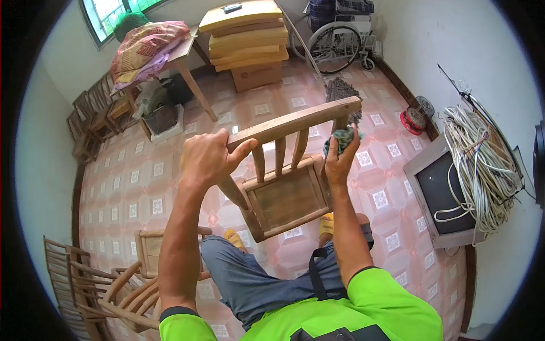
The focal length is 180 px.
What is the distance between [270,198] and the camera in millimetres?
694

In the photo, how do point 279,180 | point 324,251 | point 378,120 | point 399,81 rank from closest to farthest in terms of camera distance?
point 324,251
point 279,180
point 378,120
point 399,81

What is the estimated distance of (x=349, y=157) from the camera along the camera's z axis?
42.0cm

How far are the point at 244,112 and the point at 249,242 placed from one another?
3.084 feet

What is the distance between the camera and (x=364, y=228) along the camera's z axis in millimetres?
492

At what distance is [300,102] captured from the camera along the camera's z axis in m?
1.313

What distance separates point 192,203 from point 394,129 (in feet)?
5.181

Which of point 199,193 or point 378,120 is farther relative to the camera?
point 378,120

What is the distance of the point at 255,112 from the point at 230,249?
1.050 m

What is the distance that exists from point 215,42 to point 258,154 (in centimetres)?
91.7

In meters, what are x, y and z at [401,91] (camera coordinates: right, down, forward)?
(1.311, -0.813, 1.474)

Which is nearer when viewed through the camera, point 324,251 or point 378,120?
point 324,251

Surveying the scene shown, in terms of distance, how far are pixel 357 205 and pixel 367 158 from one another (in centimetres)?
35.5

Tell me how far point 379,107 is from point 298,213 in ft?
4.268

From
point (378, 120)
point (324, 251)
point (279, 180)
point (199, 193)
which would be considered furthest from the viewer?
point (378, 120)

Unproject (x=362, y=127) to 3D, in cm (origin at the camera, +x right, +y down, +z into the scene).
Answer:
(63.2, -30.0, 125.3)

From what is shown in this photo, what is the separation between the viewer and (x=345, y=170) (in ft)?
1.394

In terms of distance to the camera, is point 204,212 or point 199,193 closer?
point 199,193

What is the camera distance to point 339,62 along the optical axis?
64.11 inches

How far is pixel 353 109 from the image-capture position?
36.4 cm

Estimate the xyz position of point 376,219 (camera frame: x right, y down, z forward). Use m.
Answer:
(0.613, 0.354, 0.988)

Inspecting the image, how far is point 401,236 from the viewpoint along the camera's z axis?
3.081ft

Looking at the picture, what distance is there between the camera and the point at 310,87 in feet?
4.802
